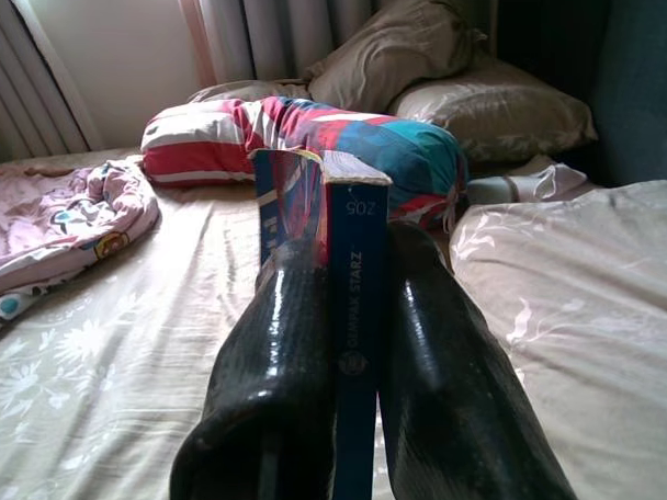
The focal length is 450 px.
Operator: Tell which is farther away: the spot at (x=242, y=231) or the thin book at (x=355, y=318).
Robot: The spot at (x=242, y=231)
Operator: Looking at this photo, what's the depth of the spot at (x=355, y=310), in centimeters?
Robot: 7.5 centimetres
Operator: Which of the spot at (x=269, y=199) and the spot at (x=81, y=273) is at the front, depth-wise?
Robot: The spot at (x=269, y=199)
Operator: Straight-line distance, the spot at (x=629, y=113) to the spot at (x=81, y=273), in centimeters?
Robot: 111.6 centimetres
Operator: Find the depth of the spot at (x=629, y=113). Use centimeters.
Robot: 83.1 centimetres
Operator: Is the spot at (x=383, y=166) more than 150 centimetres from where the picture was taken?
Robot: No
